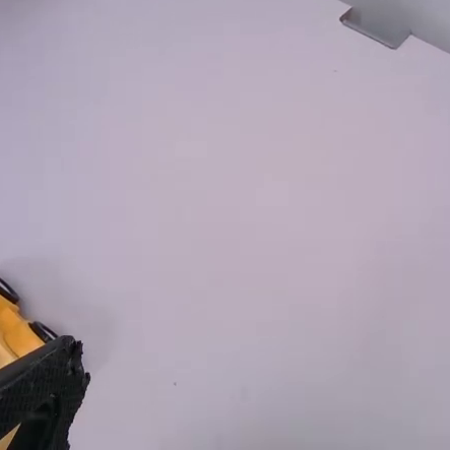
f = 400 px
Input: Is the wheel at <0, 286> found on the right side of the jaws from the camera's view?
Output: no
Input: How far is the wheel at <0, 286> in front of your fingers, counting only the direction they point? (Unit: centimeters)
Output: 10.9
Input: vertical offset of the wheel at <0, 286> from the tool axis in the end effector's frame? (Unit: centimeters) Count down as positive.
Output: 6.2
